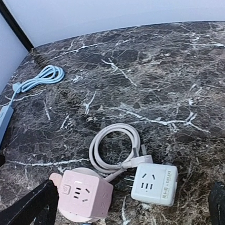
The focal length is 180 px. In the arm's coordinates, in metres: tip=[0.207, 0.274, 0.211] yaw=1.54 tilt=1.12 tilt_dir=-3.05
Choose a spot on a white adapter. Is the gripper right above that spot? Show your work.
White adapter: pixel (154, 185)
Going straight down, the gripper lands at: (166, 210)
Offset right in the picture ≈ -0.010 m
Offset up in the picture ≈ 0.034 m
Picture right, in the arm's axes = (cos(yaw), sin(yaw)) = (cos(1.54), sin(1.54)) = (0.031, 1.000)
Picture up, in the arm's axes = (-sin(yaw), cos(yaw)) = (-1.000, 0.031)
Move = offset right * picture right + offset up * picture up = -0.010 * (0.031, 1.000) + 0.034 * (-1.000, 0.031) = (-0.034, -0.009) m
Goal = tip + move = (0.207, 0.274) + (-0.034, -0.009) = (0.173, 0.265) m
Distance to move = sqrt((-0.034)^2 + (-0.009)^2) = 0.035 m
Lined up (within 0.02 m)? 0.035 >= 0.02, so no
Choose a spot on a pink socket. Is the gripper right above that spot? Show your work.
Pink socket: pixel (83, 196)
Going straight down, the gripper lands at: (166, 210)
Offset right in the picture ≈ -0.100 m
Offset up in the picture ≈ 0.014 m
Picture right, in the arm's axes = (cos(yaw), sin(yaw)) = (cos(1.54), sin(1.54)) = (0.031, 1.000)
Picture up, in the arm's axes = (-sin(yaw), cos(yaw)) = (-1.000, 0.031)
Move = offset right * picture right + offset up * picture up = -0.100 * (0.031, 1.000) + 0.014 * (-1.000, 0.031) = (-0.017, -0.100) m
Goal = tip + move = (0.207, 0.274) + (-0.017, -0.100) = (0.190, 0.174) m
Distance to move = sqrt((-0.017)^2 + (-0.100)^2) = 0.101 m
Lined up (within 0.02 m)? 0.101 >= 0.02, so no
